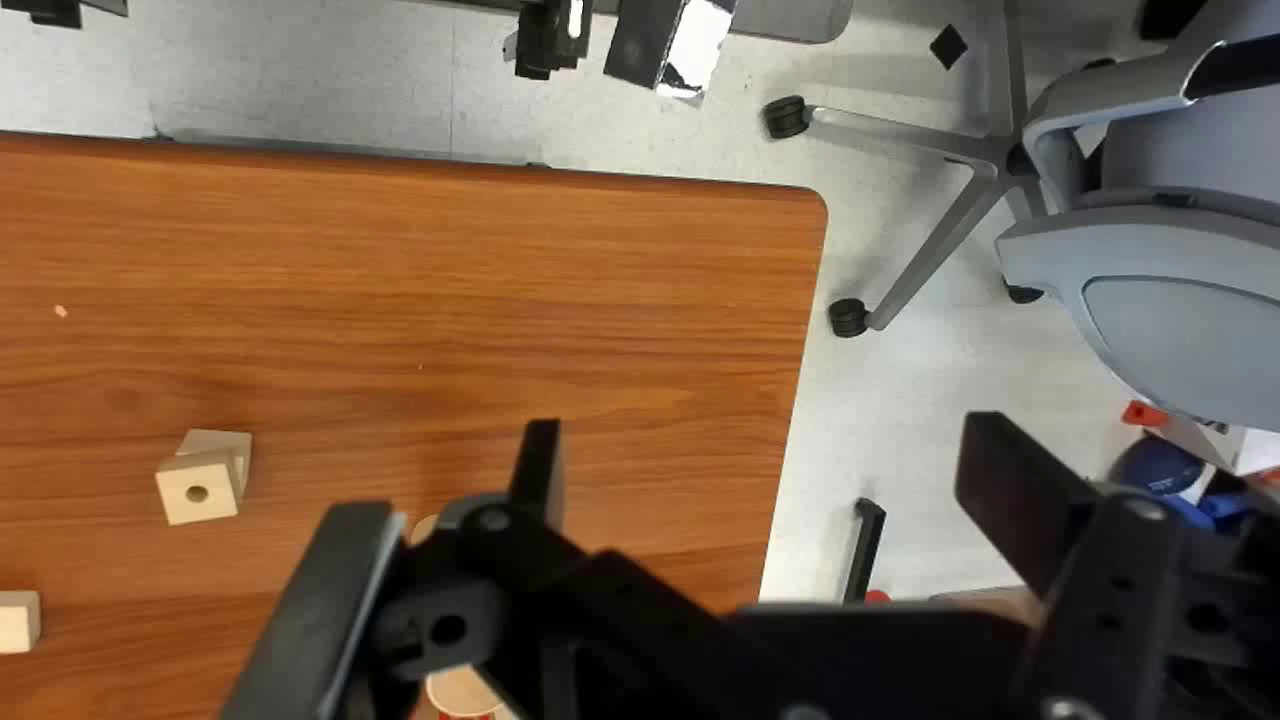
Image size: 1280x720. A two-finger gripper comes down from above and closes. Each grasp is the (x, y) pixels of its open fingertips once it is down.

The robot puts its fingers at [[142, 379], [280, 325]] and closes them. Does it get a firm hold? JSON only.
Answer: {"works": false, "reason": "misses"}

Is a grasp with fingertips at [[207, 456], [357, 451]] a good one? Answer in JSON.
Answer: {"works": false, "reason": "finger_hits_object"}

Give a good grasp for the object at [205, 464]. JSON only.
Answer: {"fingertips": [[195, 398], [236, 523]]}

